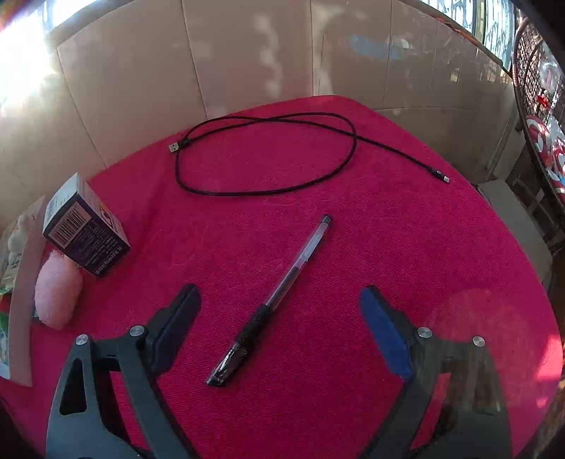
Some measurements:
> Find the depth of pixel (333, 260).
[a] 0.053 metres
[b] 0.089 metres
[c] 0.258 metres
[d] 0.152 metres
d
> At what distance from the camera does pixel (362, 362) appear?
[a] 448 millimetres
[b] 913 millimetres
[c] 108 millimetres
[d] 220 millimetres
c
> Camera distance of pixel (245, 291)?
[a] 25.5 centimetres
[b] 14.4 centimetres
b
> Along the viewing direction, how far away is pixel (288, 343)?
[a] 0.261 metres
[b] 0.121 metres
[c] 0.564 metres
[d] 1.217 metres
b
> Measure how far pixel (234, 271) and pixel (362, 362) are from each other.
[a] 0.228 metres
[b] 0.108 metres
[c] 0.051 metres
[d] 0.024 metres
b
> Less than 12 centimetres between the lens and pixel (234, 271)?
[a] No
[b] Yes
a
